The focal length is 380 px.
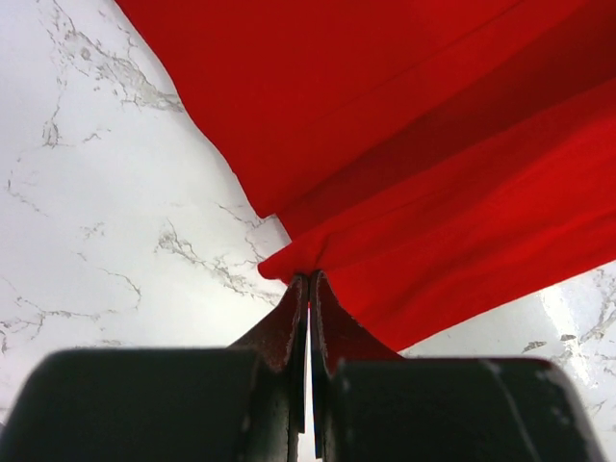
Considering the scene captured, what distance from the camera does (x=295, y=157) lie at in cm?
17.6

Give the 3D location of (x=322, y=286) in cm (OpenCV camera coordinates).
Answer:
(0.3, 1.8, 12.6)

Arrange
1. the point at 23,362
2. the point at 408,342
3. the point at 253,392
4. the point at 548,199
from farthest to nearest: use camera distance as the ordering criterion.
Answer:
the point at 23,362 → the point at 408,342 → the point at 548,199 → the point at 253,392

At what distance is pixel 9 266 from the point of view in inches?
8.15

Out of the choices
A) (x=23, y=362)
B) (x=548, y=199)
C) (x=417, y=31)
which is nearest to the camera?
(x=417, y=31)

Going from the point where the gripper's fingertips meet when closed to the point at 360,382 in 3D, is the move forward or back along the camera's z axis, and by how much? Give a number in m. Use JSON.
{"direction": "back", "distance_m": 0.117}

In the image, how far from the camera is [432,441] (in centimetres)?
2.9

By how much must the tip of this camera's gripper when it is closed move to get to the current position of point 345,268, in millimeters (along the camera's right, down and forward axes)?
(18, 0, 44)

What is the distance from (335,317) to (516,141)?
0.432 feet

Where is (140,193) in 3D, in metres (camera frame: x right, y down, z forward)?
(-0.087, -0.019, 0.188)

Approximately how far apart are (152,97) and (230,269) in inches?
3.69

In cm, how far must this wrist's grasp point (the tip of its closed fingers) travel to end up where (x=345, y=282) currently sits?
5.5

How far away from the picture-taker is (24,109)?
171 mm

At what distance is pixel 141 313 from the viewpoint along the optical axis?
8.67 inches

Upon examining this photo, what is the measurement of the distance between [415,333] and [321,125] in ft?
0.42

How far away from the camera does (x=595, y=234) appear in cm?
19.3

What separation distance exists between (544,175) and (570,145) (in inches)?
0.64

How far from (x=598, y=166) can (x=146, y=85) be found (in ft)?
0.69

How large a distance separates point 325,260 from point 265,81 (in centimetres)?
8.5

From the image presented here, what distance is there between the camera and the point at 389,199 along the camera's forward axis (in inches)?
7.22

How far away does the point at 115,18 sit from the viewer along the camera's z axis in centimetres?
15.5

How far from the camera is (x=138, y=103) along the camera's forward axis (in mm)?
170

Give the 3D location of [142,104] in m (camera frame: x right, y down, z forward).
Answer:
(-0.077, -0.058, 0.170)

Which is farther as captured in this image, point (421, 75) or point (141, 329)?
point (141, 329)

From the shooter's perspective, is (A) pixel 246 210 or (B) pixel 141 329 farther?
(B) pixel 141 329

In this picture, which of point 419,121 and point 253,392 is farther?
point 419,121

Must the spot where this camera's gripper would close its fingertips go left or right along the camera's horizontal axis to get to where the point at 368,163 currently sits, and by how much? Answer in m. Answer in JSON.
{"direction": "right", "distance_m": 0.027}
